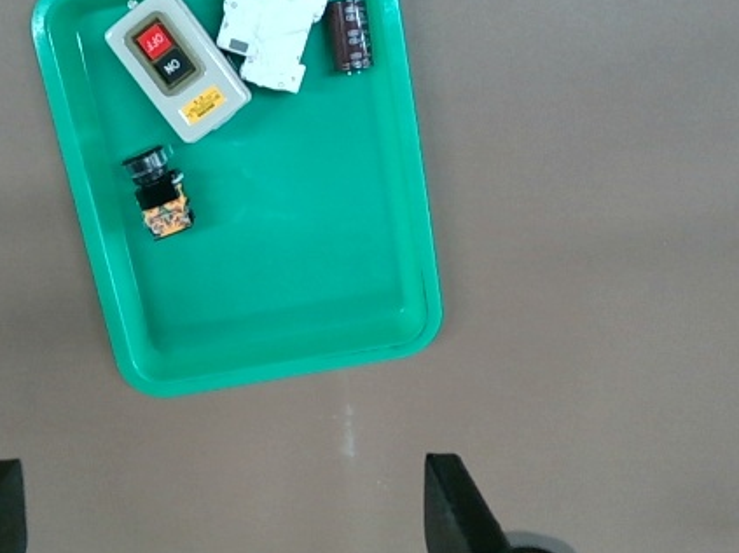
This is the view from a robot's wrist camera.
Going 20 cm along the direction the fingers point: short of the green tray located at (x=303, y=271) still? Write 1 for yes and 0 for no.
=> 1
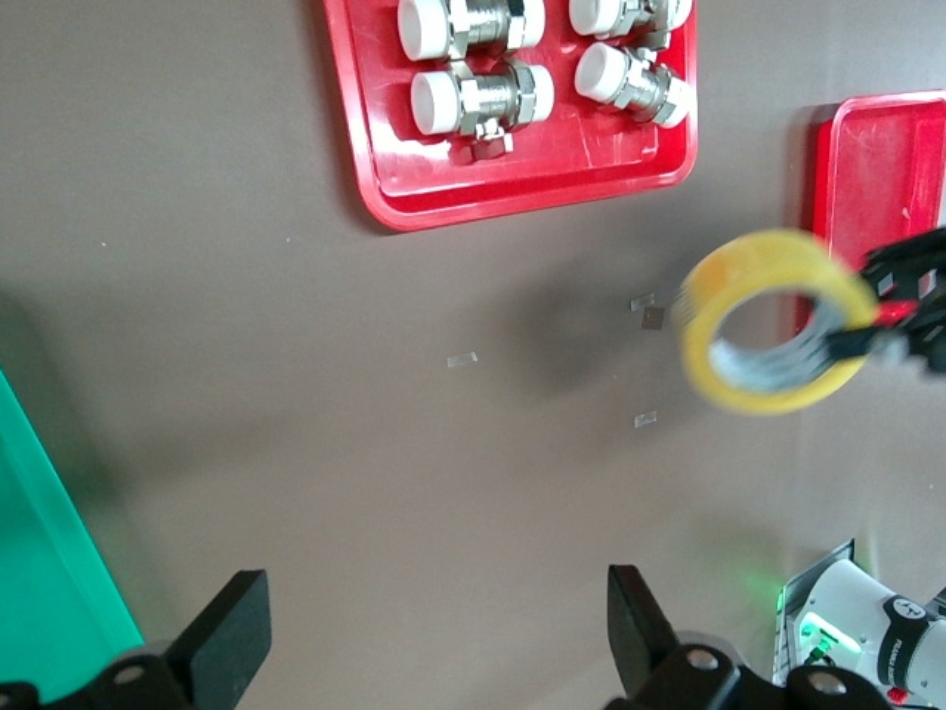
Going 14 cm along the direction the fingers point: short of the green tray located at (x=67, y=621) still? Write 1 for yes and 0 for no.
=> 1
